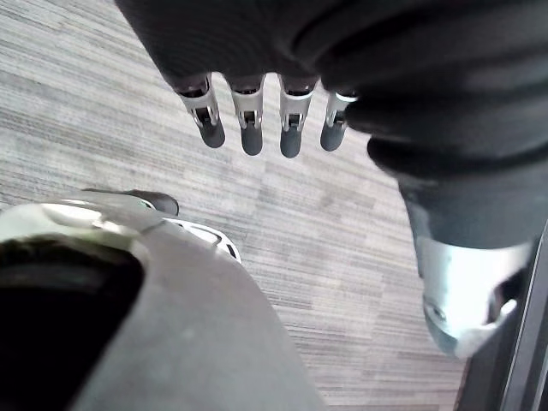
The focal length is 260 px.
Which is farther away in this picture, the surface at (20, 113) or the surface at (342, 323)?
The surface at (342, 323)

Please tell me the depth of the surface at (227, 374) as seen from the camera. No need to be exact. Spell it out.
Seven centimetres

What distance is the surface at (266, 376) from the camera at? No need to be exact. Spell it out.
Seven centimetres

If you stretched a string from the surface at (200, 108) straight to the surface at (227, 374), how long would it be? No need to be exact. Spell it out.
Twelve centimetres

Say how far the surface at (20, 113) is from the surface at (310, 382). No need to be exact. Spell it out.
Sixty-six centimetres

please estimate depth for the surface at (310, 382)
No need to be exact. Spell it out.
Nine centimetres

How far back from the lens is the surface at (117, 255)? No need to be exact. Spell it out.
Eleven centimetres

